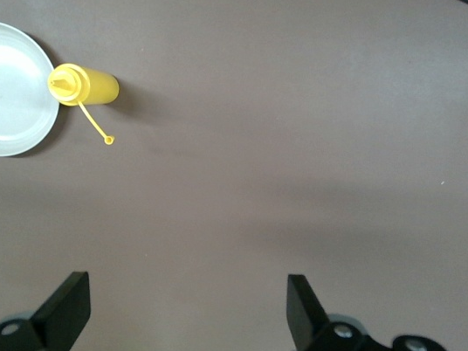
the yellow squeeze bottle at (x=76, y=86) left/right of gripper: left
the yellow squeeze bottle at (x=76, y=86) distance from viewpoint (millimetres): 380
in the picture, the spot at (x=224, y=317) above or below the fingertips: below
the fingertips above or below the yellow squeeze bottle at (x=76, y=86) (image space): below
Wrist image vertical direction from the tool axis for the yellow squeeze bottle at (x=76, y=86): up
